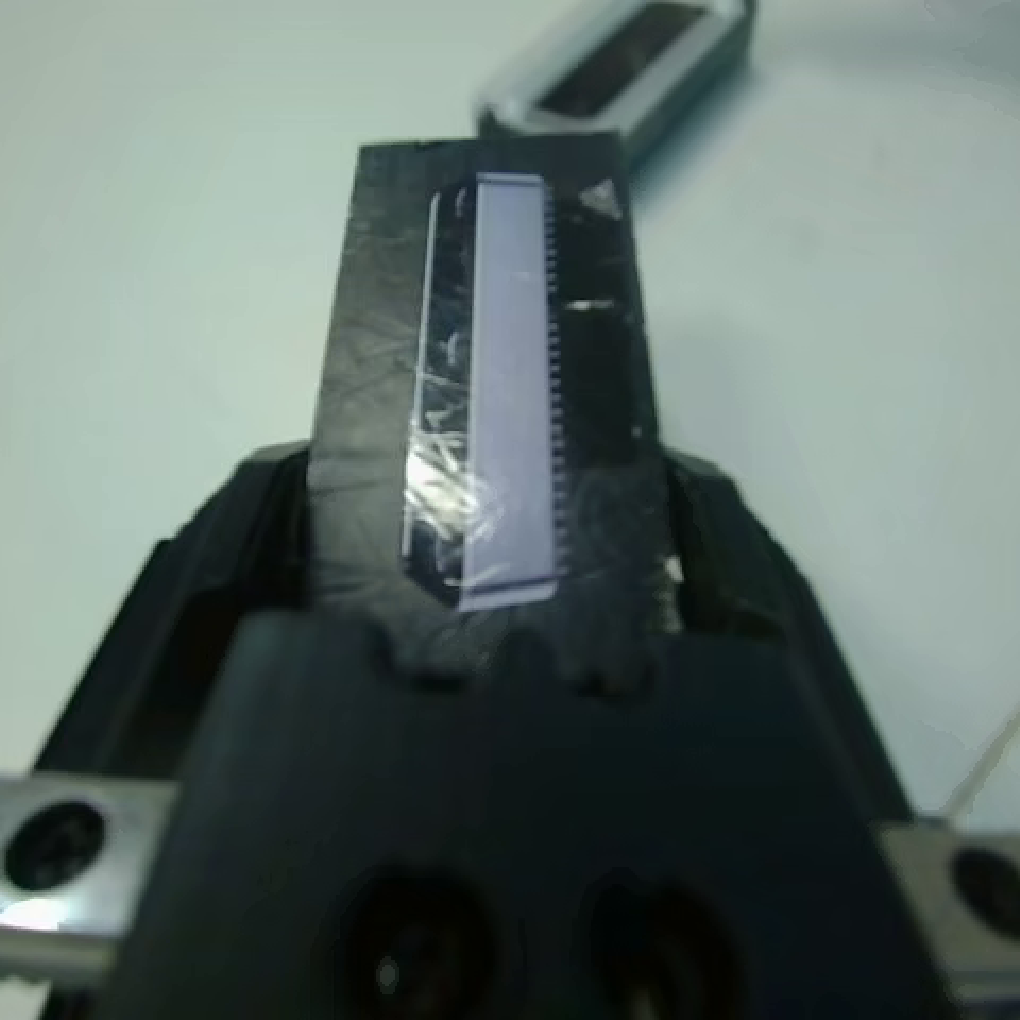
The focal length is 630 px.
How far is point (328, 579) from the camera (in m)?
0.087
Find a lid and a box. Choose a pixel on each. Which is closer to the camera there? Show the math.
Lid: pixel (487, 404), depth ≈ 9.7 cm
Box: pixel (627, 54), depth ≈ 20.5 cm
Depths: 9.7 < 20.5
Closer to the camera: lid
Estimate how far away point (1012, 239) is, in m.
0.175
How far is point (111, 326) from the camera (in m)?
0.201
